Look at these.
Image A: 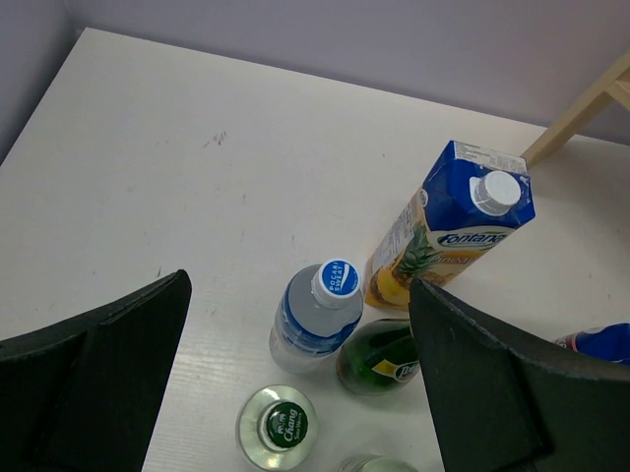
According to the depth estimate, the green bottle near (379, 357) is 12.9in from the camera.
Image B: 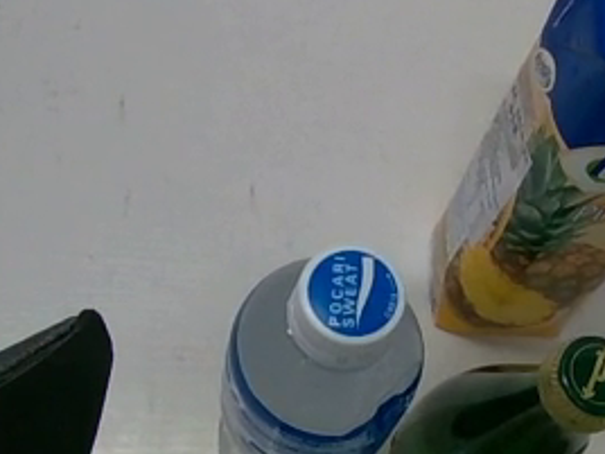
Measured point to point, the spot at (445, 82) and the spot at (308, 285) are 12.4in apart.
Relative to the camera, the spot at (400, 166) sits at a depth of 19.4in.
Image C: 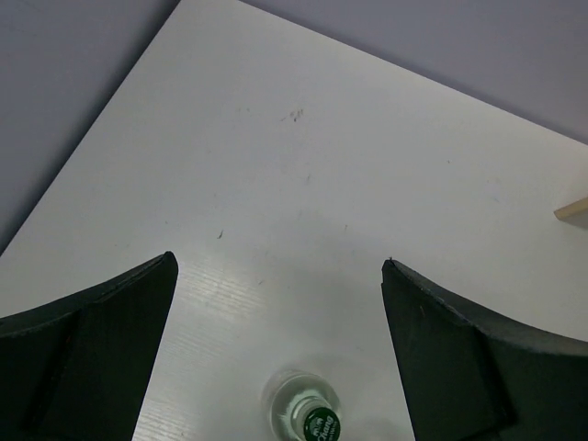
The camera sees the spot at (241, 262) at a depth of 17.8in.
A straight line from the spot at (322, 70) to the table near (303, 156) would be 6.5in long.
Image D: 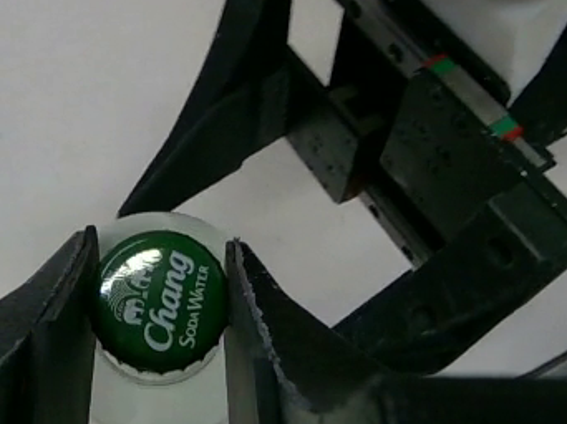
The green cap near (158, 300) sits 4.0in from the camera.
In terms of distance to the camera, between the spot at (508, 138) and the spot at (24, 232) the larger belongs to the spot at (24, 232).
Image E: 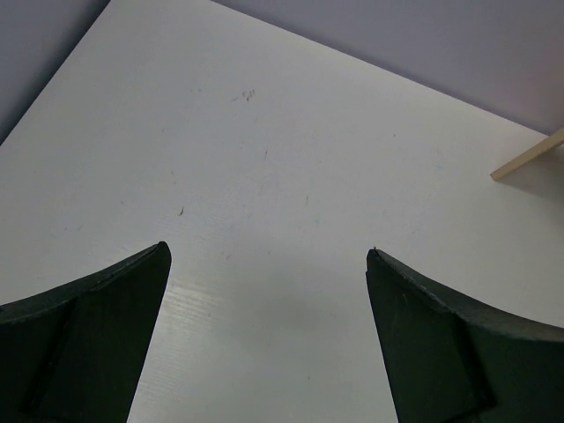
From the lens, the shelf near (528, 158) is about 20.5in away.
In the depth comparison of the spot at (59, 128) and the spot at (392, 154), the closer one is the spot at (59, 128).
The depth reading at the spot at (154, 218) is 16.1in.
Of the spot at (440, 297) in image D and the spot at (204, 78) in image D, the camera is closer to the spot at (440, 297) in image D.
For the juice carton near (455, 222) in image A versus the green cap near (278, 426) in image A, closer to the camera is the green cap.
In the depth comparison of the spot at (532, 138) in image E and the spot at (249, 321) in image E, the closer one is the spot at (249, 321) in image E.
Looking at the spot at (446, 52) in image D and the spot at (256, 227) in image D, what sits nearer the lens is the spot at (446, 52) in image D.
